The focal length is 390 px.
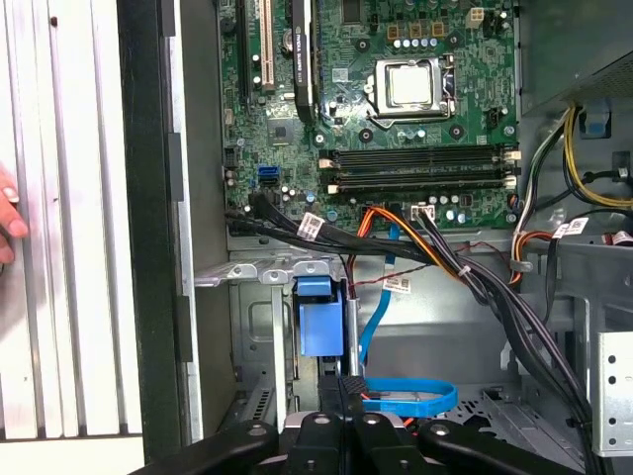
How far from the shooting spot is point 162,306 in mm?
180

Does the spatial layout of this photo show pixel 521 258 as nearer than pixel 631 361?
No

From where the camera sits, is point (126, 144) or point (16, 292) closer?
point (126, 144)

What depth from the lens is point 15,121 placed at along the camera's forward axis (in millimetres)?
360

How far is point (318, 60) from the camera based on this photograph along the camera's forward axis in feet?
1.010

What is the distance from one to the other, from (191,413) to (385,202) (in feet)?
0.699

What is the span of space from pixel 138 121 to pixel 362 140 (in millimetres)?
195

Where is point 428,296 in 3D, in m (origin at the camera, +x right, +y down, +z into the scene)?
(0.102, 0.047, 0.350)

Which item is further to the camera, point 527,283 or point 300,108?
point 527,283

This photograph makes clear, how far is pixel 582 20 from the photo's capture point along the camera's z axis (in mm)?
250

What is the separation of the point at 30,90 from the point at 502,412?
495 mm

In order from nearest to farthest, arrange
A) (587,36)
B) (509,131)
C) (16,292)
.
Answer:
(587,36)
(509,131)
(16,292)

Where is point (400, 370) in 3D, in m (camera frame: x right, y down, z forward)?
(0.077, 0.115, 0.353)

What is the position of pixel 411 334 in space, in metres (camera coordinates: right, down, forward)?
(0.087, 0.082, 0.352)

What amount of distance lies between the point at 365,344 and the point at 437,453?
0.184m

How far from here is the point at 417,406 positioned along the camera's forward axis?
0.187 m

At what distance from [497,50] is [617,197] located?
0.529ft

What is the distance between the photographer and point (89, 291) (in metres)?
0.363

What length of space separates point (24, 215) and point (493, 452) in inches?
16.51

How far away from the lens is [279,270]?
19.3 centimetres

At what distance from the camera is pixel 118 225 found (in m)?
0.359

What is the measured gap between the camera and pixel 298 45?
0.847ft

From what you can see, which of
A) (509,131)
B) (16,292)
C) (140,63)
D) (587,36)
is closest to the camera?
(140,63)
